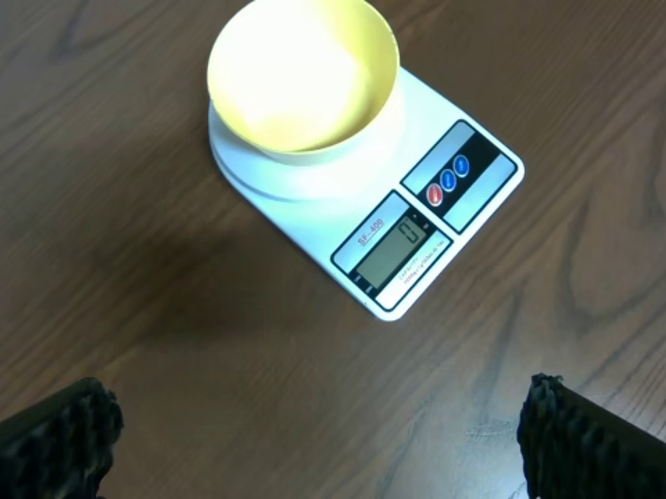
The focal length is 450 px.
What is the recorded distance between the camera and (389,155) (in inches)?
12.62

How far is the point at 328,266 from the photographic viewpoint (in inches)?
12.08

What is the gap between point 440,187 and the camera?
1.044ft

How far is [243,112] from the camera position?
12.21 inches

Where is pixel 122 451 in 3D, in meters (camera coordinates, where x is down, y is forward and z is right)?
(0.139, 0.304, -0.145)

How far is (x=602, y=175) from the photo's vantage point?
1.089 feet

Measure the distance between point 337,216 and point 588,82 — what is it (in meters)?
0.226

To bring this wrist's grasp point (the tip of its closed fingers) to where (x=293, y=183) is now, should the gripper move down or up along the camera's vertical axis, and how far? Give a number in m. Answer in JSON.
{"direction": "up", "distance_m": 0.078}

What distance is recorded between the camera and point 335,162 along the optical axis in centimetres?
30.1

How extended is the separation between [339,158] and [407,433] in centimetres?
18.6

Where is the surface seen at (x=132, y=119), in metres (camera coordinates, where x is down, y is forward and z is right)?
(-0.109, 0.373, -0.169)

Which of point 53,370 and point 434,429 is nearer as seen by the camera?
point 434,429

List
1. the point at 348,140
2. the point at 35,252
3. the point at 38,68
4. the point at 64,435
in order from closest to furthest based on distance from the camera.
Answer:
the point at 64,435 → the point at 348,140 → the point at 35,252 → the point at 38,68

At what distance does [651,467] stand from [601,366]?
27.1 centimetres

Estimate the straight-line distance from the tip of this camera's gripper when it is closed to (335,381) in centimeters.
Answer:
21.9

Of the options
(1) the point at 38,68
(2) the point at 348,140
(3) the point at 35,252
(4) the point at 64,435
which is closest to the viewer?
(4) the point at 64,435

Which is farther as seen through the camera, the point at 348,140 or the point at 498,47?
the point at 498,47

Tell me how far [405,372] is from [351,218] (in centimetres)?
11.1

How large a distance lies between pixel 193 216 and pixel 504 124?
25.0 cm

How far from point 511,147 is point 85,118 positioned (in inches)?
13.76

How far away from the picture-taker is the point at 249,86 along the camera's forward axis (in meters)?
0.315

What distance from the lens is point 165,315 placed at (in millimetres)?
327

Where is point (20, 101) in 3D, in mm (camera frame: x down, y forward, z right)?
(-130, 387, -276)

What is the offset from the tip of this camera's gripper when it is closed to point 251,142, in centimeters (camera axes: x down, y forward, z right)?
(-9.8, 17.1, -4.5)

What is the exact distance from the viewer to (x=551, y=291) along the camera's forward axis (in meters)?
0.313

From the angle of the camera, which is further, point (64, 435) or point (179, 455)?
point (179, 455)

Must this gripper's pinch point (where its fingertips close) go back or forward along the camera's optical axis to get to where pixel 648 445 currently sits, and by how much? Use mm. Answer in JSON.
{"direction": "back", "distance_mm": 27}
